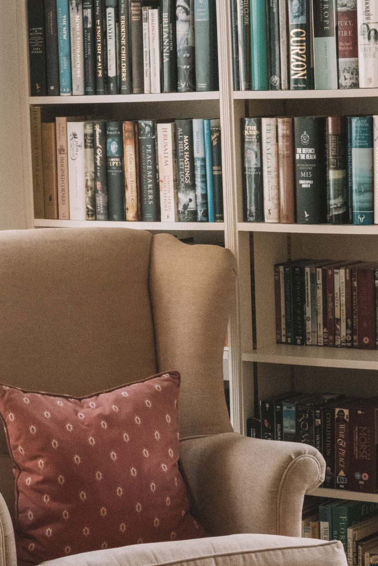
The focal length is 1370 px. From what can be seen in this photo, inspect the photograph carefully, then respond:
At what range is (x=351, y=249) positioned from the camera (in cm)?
378

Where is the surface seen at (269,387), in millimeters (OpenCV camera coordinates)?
(218, 284, 3721)

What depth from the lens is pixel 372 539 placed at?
3.61m

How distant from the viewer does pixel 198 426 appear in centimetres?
331

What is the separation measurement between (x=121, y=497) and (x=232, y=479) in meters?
0.28

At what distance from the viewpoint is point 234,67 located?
3519mm

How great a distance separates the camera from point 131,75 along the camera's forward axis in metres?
3.66

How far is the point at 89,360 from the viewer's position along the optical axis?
332 cm

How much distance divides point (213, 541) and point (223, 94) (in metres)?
1.22

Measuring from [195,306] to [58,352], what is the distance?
0.35 m

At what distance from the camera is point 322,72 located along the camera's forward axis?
3.43 metres

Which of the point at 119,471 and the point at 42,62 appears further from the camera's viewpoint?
the point at 42,62

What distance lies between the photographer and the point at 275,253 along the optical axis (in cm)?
371

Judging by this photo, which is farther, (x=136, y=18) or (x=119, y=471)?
(x=136, y=18)

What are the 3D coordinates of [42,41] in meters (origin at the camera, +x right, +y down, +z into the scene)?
(-0.40, -0.66, 3.75)

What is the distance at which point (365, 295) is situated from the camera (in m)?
3.53

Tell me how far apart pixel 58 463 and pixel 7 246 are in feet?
2.06

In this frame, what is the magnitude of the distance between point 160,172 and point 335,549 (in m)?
1.21

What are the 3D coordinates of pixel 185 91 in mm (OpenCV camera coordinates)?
(-9, -495, 3580)

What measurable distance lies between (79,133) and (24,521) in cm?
122

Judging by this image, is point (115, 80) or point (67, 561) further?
point (115, 80)
